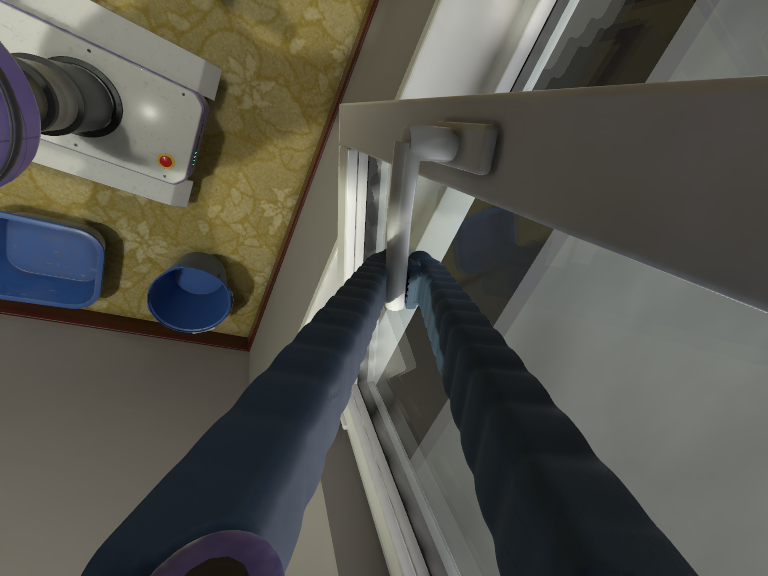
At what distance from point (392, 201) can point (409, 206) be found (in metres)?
0.012

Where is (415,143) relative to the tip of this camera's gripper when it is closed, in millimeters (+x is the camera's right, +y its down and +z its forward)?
(1, -78, -100)

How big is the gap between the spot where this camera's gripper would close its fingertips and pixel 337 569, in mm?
491

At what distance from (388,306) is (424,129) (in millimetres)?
127

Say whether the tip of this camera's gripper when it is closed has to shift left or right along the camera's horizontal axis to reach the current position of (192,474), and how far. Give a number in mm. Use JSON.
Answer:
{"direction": "left", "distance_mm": 54}

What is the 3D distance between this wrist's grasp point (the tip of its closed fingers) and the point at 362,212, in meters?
0.304

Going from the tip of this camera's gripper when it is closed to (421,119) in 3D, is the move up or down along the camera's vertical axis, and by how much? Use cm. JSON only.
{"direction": "up", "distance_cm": 13.2}

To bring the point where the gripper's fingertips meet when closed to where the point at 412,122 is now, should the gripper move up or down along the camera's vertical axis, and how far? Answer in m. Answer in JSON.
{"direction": "up", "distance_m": 0.138}

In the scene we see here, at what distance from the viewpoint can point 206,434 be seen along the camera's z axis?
7.2 centimetres

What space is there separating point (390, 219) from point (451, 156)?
5.6 cm

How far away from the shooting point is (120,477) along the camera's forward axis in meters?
0.919

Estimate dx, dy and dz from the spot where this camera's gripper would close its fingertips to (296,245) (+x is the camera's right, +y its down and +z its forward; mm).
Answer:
(-366, -159, 1019)

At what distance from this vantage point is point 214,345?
1.550 m

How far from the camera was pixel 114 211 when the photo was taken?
1.273m

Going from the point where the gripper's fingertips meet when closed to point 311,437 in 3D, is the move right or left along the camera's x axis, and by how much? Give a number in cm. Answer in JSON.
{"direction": "left", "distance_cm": 3.6}

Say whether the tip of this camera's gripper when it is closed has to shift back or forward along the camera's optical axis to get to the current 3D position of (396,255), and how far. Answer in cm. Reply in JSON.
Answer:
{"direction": "back", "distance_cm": 6.5}

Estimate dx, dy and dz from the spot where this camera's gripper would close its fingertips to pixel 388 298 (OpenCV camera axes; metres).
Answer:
(-0.015, 0.018, -0.046)

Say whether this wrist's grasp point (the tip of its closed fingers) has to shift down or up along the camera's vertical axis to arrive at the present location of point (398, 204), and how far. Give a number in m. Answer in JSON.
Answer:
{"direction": "up", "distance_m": 0.045}

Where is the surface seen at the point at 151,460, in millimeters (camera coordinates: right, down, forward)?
(-694, 515, 992)

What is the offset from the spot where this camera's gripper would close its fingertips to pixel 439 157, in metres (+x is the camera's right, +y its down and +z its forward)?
(0.018, -0.074, -0.088)
